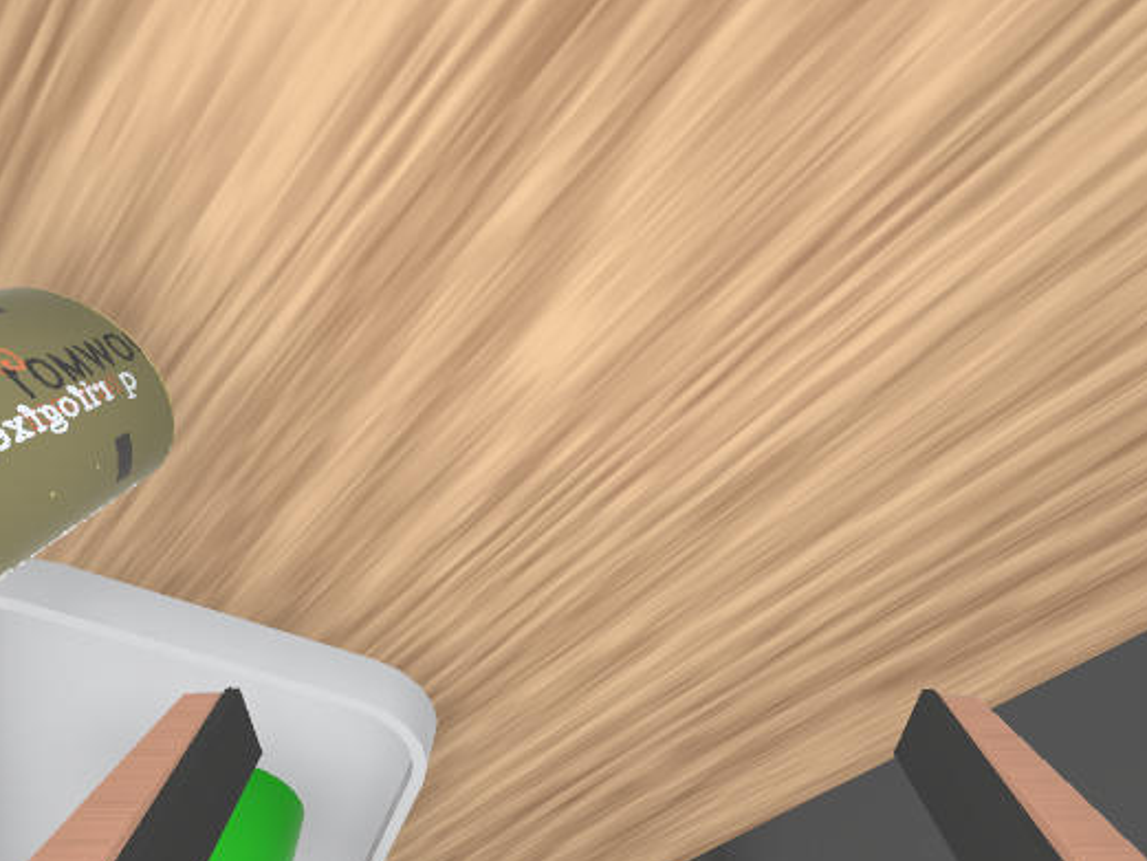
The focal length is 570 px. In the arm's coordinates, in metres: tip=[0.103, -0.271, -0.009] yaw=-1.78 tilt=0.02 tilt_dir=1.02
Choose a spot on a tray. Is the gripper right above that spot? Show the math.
Tray: at (91, 701)
Going straight down, the gripper lands at: (575, 489)
Offset right in the image ≈ -0.168 m
Offset up in the image ≈ -0.086 m
Image right, in the arm's axes = (cos(yaw), sin(yaw)) = (cos(-1.78), sin(-1.78)) = (-0.208, -0.978)
Image up, in the arm's axes = (-sin(yaw), cos(yaw)) = (0.978, -0.208)
Move = offset right × image right + offset up × image up = -0.168 × (-0.208, -0.978) + (-0.086) × (0.978, -0.208) = (-0.049, 0.182) m
New position = tip + move = (0.103, -0.271) + (-0.049, 0.182) = (0.054, -0.089) m
Distance to move = √((-0.049)² + 0.182²) = 0.188 m
Lined up (within 0.02 m)? 0.188 ≥ 0.02, so no
